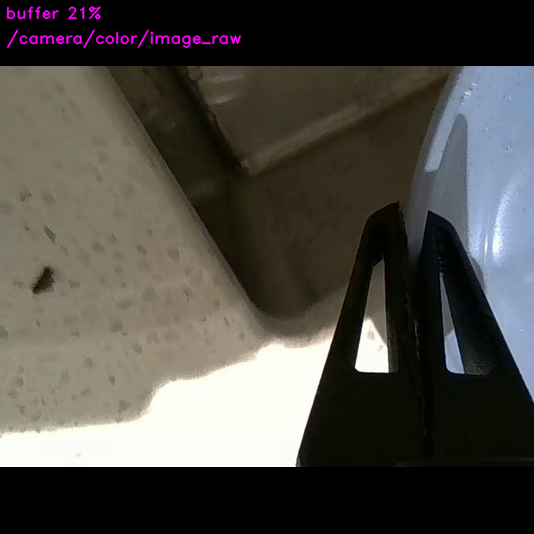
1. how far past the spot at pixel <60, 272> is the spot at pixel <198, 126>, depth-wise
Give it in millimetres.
183
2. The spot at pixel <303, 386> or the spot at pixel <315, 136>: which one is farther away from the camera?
spot at pixel <315, 136>
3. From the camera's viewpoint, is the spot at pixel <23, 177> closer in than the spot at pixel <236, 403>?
Yes
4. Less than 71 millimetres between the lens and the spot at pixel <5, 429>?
No
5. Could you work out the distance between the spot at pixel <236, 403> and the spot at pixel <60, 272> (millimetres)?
66
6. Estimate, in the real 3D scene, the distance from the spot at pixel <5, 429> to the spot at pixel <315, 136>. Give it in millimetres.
253
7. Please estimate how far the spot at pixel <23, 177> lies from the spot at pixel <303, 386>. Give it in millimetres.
103
